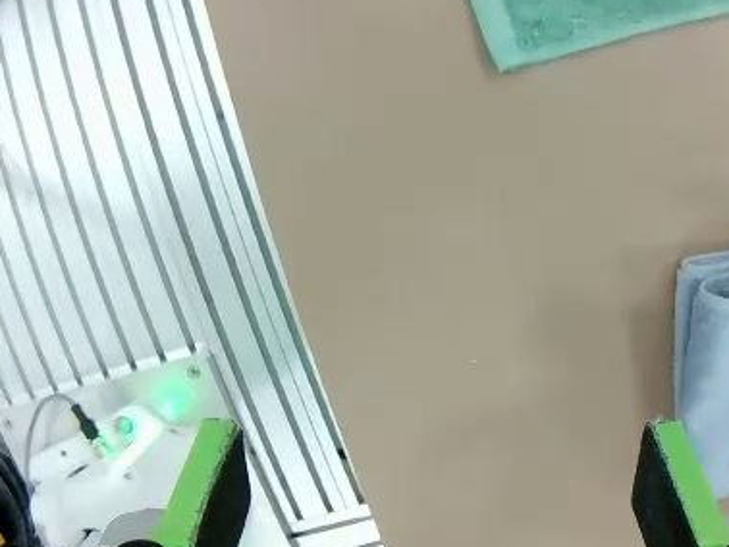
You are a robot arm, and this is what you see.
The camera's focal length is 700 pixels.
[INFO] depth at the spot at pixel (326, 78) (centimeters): 39
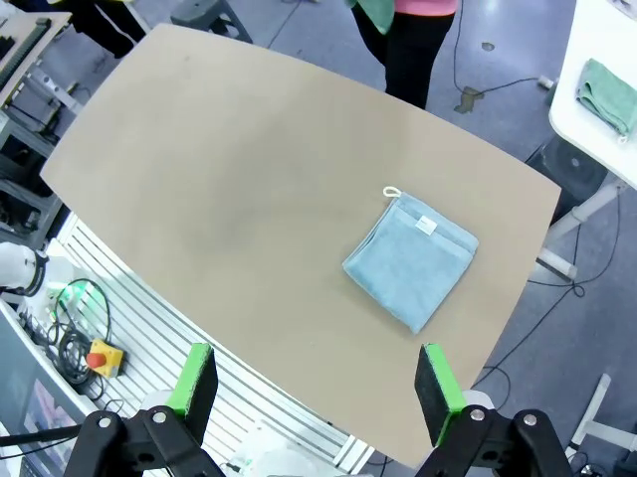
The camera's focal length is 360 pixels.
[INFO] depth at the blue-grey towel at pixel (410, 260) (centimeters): 59
